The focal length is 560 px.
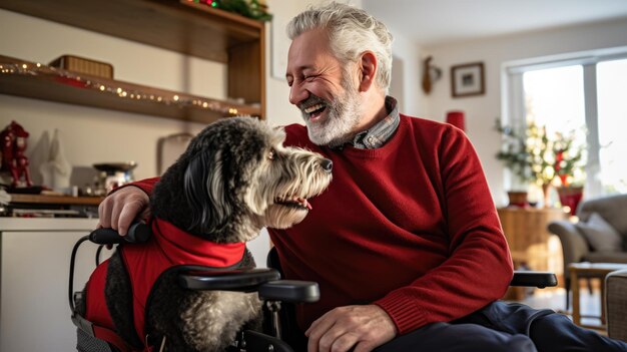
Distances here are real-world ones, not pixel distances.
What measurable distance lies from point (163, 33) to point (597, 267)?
9.35ft

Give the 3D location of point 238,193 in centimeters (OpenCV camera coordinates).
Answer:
(-16, 4, 116)

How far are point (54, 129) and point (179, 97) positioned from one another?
64cm

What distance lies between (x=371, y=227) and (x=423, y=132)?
0.32 metres

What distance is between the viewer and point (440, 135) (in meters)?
1.47

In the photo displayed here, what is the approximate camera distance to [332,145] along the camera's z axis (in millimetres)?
1535

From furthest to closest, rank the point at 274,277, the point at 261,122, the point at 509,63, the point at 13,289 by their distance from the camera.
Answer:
the point at 509,63, the point at 13,289, the point at 261,122, the point at 274,277

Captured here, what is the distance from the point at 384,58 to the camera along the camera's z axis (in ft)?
5.44

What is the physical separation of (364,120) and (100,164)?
168cm

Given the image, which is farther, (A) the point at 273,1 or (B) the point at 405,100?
(B) the point at 405,100

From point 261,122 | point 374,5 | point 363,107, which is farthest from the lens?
point 374,5

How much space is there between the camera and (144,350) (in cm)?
109

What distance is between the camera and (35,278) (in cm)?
217

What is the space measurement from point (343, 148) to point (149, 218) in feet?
1.93

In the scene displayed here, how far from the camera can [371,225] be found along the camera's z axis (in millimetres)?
1361

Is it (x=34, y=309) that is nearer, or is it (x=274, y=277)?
(x=274, y=277)

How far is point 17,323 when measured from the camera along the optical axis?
2.12m

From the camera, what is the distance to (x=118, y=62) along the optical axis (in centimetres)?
312

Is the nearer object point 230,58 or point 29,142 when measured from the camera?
point 29,142

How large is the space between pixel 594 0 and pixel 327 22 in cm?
516

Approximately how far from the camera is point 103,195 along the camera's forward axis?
2635 mm

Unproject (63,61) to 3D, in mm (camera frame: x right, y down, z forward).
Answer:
(-1127, -515, 2516)

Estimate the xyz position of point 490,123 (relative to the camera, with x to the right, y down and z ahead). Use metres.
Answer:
(2.20, -0.65, 6.94)
